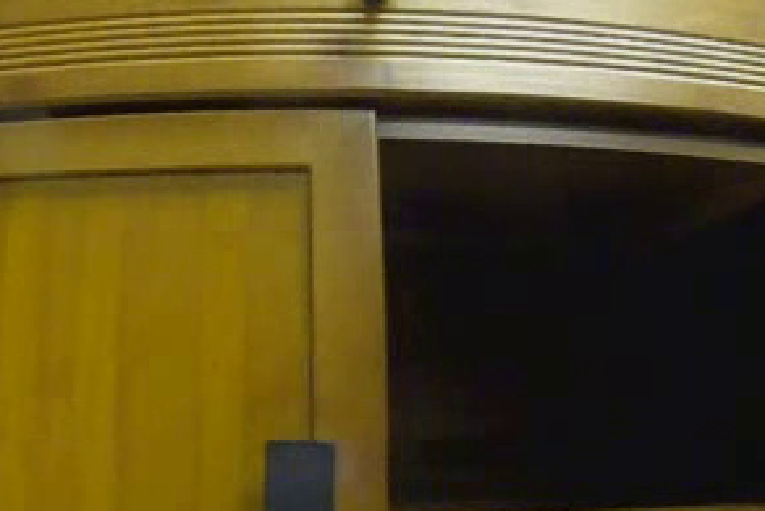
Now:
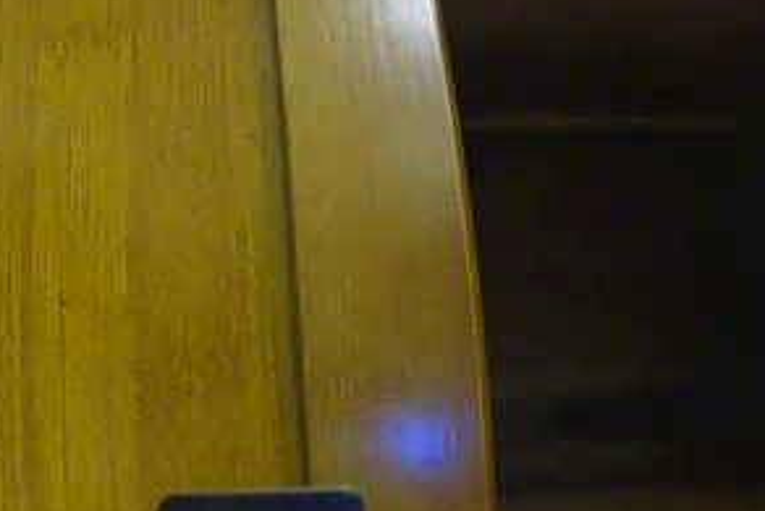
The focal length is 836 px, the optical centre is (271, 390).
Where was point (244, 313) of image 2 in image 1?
[288, 374]
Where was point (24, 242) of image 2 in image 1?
[194, 336]
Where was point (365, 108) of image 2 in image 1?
[345, 290]
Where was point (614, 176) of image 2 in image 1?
[525, 278]
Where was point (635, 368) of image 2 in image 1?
[527, 416]
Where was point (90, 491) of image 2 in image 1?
[216, 445]
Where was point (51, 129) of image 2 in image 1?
[208, 286]
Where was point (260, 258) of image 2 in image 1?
[296, 352]
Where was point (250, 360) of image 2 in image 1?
[288, 394]
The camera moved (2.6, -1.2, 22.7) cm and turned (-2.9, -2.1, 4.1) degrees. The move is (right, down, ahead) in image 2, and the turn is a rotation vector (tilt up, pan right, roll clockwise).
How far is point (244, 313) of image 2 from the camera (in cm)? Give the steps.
In image 1: (288, 374)
Lens distortion: too large to triangulate
Estimated depth: about 16.0 cm
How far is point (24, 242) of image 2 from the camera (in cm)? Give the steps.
In image 1: (194, 336)
Lens distortion: too large to triangulate
Estimated depth: about 16.2 cm
